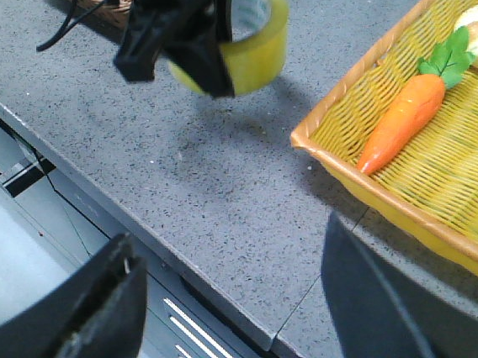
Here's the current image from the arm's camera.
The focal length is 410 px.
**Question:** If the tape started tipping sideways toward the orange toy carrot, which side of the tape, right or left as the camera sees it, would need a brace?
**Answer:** right

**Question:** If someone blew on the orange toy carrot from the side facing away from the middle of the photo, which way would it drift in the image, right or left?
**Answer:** left

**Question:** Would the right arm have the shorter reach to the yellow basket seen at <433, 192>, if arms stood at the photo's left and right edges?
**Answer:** yes

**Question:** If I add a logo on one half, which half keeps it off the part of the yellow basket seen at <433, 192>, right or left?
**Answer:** left

